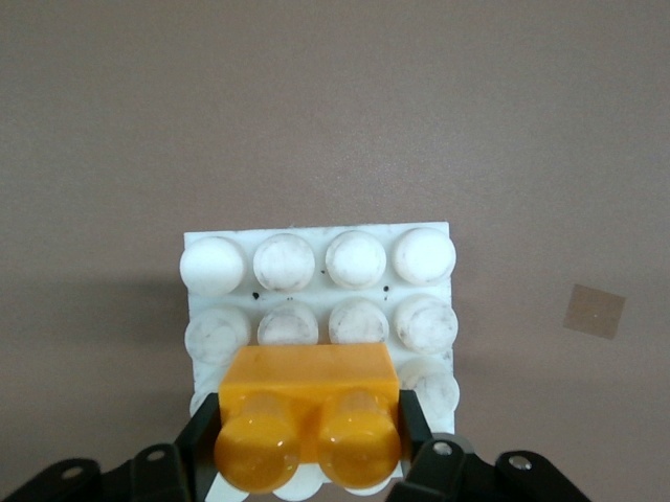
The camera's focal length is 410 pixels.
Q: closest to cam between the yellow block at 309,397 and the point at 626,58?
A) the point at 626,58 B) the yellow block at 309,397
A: B
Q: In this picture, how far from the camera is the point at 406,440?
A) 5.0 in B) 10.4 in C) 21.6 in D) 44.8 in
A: A
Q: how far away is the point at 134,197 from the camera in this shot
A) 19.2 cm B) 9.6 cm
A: A
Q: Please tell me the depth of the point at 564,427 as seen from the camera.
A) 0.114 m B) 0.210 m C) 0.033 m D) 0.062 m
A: B
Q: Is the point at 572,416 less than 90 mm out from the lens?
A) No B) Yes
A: A
